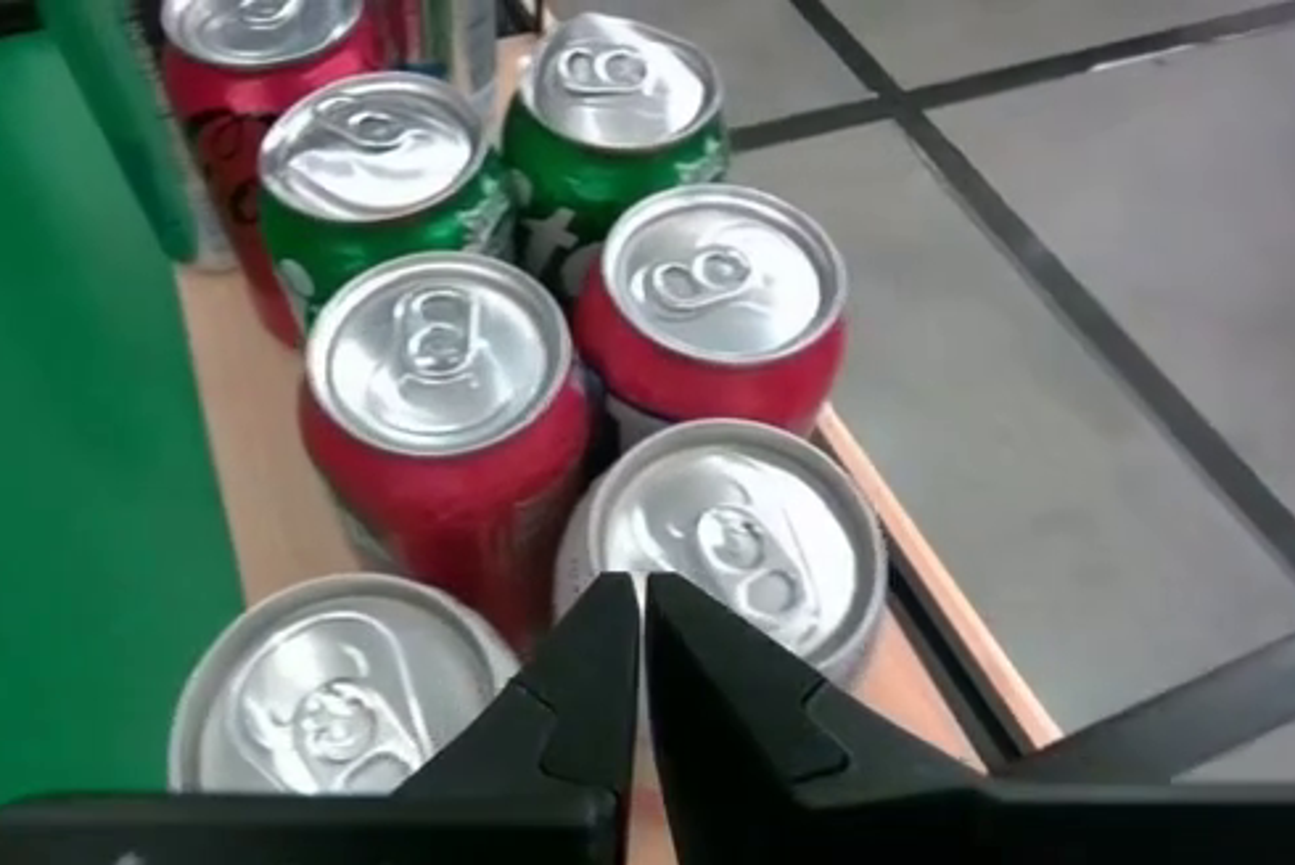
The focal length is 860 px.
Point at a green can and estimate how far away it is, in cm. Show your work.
Position in the image: (611, 128)
Edges: (517, 201), (702, 51)
Apparent size = √((702 − 517)² + (201 − 51)²) = 238 px
True size ≈ 6.4 cm
Depth = focal length × true size ÷ apparent size = 860 × 6.4 ÷ 238 = 23.1 cm
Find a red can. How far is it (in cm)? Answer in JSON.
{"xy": [257, 51], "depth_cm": 23.0}
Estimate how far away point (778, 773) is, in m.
0.06
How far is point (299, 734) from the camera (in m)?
0.14
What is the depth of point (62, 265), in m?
0.41
